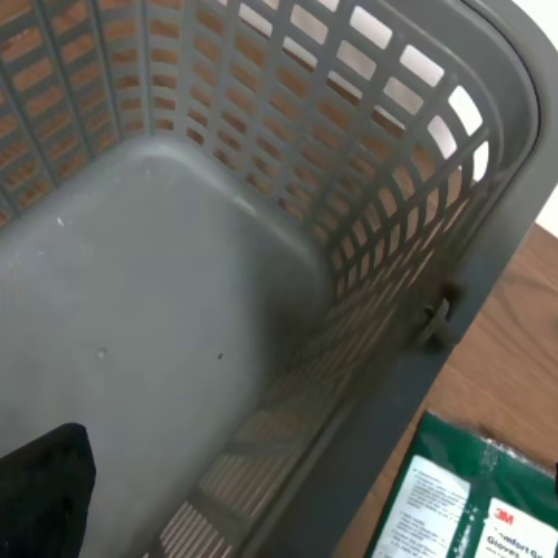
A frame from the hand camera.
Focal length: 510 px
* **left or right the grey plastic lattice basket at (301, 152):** left
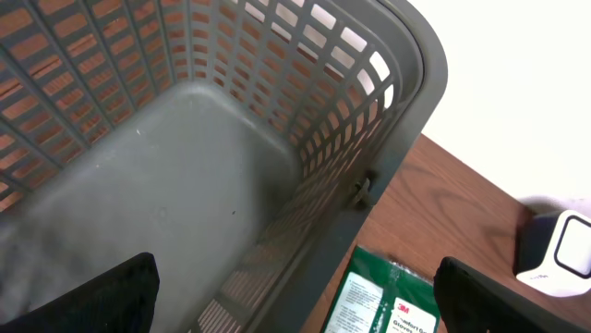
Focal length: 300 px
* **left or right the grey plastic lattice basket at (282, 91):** left
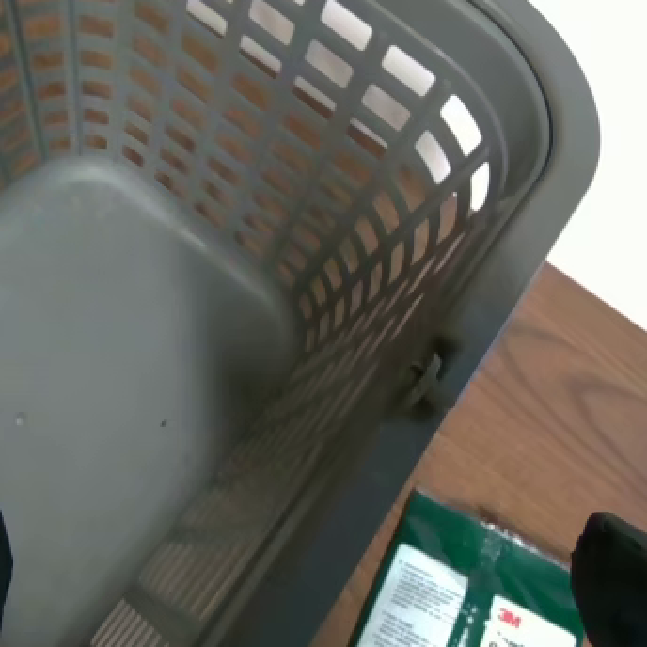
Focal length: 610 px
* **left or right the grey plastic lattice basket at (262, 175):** left
